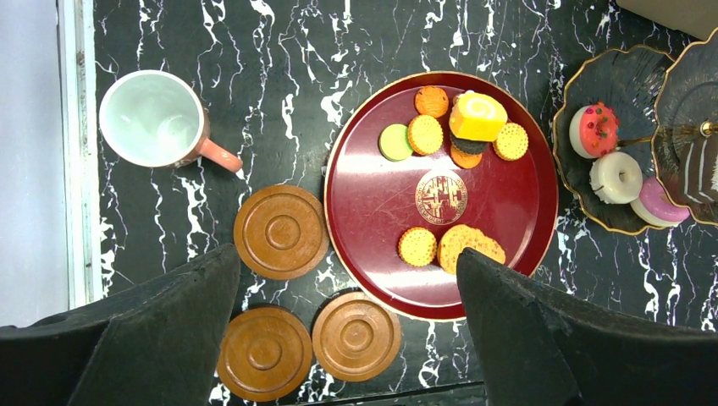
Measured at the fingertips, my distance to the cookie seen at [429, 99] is 35 centimeters.
